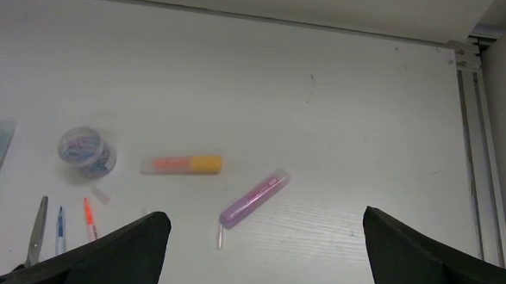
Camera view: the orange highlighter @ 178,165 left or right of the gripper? Left
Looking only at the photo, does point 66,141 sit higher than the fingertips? Yes
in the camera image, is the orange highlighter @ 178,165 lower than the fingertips No
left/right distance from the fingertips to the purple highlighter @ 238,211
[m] 0.048 metres left
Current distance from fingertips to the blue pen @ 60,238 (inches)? 16.9 inches
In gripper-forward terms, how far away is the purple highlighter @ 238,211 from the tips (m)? 0.182 metres
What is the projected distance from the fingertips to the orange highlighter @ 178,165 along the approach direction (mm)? 249 millimetres
